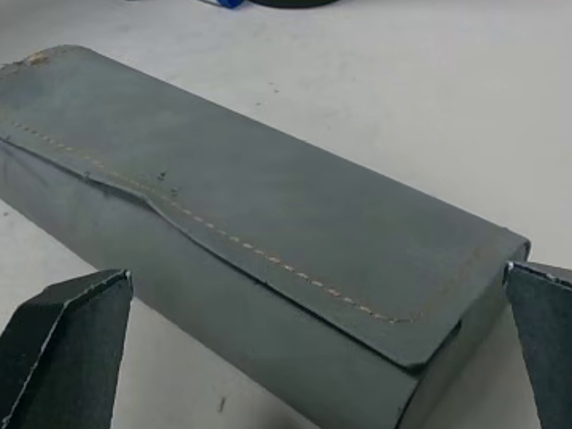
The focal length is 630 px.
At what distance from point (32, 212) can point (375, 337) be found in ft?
0.351

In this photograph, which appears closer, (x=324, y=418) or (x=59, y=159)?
(x=324, y=418)

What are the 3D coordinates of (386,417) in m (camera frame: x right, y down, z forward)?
(0.018, 0.036, 0.112)

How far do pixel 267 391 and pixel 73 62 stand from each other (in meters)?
0.117

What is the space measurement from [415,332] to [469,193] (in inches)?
3.41

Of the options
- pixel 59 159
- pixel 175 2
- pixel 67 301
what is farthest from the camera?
pixel 175 2

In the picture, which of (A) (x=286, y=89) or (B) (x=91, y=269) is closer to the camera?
(B) (x=91, y=269)

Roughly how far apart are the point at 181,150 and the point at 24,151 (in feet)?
0.136

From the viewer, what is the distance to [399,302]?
11.8 centimetres

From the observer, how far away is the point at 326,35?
26.5 centimetres

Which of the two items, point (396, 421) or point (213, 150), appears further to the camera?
point (213, 150)

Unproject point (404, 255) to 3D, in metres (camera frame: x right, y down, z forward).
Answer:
(0.024, 0.008, 0.129)

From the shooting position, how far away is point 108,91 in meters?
0.177

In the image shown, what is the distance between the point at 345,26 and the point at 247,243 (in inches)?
6.70

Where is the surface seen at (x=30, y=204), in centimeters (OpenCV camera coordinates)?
(-7.0, -0.3, 16.7)

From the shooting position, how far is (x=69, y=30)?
272 millimetres

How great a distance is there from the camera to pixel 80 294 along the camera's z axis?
8.3cm

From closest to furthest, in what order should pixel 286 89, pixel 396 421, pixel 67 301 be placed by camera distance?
pixel 67 301
pixel 396 421
pixel 286 89

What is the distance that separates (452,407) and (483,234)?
0.039m

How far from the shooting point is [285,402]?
0.447 ft

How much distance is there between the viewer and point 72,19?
11.01 inches

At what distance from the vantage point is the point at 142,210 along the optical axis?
14.1 cm

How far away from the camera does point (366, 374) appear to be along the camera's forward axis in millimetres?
113
